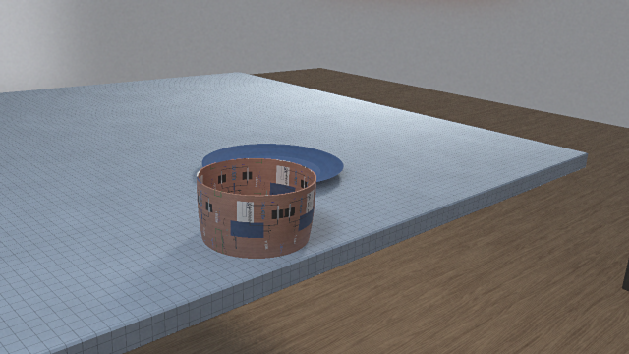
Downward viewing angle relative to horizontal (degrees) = 18
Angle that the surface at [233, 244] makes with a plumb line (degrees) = 7
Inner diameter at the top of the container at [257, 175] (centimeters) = 13.5
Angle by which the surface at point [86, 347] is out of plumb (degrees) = 0
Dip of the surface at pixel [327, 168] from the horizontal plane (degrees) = 17
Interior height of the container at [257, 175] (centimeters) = 6.7
